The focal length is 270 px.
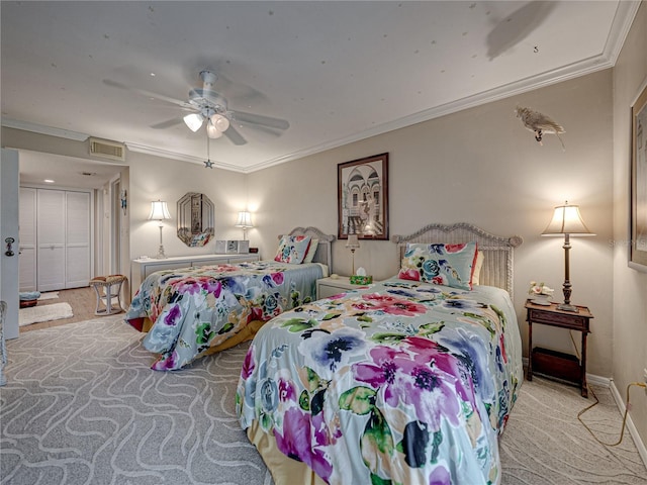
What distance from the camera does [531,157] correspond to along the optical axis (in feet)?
8.25

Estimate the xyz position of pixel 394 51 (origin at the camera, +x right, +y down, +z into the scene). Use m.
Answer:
(0.55, -1.47, 2.09)

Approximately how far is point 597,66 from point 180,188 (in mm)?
5360

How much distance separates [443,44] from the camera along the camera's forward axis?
2.02 meters

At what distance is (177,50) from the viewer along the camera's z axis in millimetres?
2047

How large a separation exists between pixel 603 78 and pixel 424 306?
2.40 m

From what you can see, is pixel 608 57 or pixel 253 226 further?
pixel 253 226

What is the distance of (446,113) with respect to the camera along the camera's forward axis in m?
3.00

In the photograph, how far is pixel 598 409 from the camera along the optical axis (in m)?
1.91

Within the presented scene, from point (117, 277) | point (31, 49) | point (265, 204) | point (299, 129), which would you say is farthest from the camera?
point (265, 204)

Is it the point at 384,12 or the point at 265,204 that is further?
the point at 265,204

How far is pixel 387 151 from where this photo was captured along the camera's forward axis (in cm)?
351

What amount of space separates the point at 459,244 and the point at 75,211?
779cm

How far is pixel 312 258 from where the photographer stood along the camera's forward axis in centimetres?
424

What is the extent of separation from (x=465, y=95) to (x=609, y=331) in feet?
8.00

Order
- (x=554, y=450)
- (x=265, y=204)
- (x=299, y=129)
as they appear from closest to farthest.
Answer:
(x=554, y=450)
(x=299, y=129)
(x=265, y=204)

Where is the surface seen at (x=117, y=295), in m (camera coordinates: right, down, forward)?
(-3.50, 0.90, 4.62)

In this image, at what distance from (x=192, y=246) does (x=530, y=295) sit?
4.91m

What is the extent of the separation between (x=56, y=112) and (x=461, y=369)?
15.1 ft

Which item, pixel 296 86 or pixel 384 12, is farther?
pixel 296 86

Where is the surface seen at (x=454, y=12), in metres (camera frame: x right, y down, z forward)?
(0.83, -1.46, 1.73)

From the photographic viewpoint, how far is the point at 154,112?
122 inches

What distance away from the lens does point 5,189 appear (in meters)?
3.11
